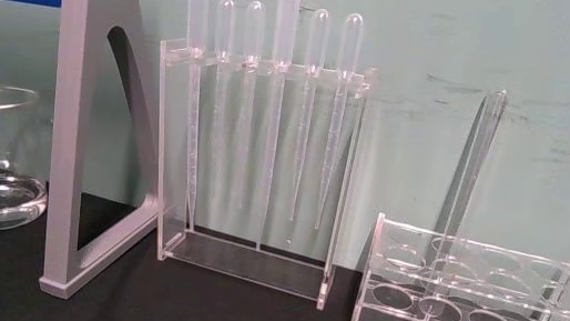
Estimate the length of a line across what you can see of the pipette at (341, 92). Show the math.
Real span ~ 17.4 cm
Edges: (321, 217), (355, 14)
Span in pixels = sqrt((355 - 321)**2 + (217 - 14)**2) = 206 px
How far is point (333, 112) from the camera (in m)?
0.359
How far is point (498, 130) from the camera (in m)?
0.328
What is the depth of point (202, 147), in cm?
42.1
